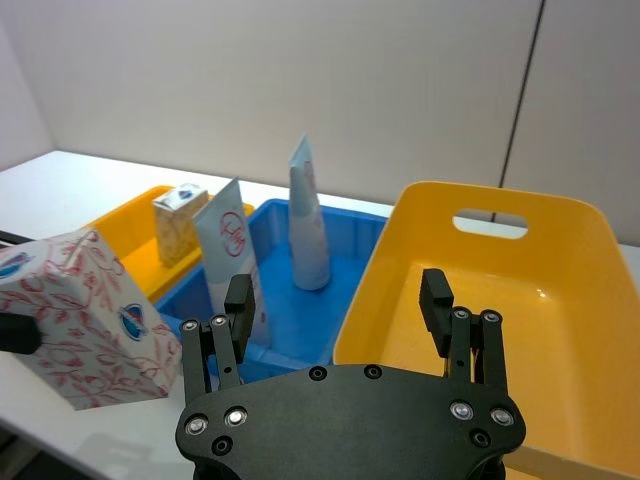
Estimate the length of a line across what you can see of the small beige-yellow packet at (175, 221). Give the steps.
Real span ≈ 10.1 cm
Edges: (164, 264), (186, 183)
Span in pixels = √((186 − 164)² + (264 − 183)²) = 84 px
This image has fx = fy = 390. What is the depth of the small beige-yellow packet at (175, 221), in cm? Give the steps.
Distance from the camera = focal length × real span / span in pixels = 390 × 10.1 / 84 = 46.9 cm
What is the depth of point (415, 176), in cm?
55.7
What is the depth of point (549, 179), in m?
0.478
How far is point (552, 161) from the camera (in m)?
0.467
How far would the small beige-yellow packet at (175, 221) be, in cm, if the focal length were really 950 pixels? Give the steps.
Distance from the camera = focal length × real span / span in pixels = 950 × 10.1 / 84 = 114.2 cm
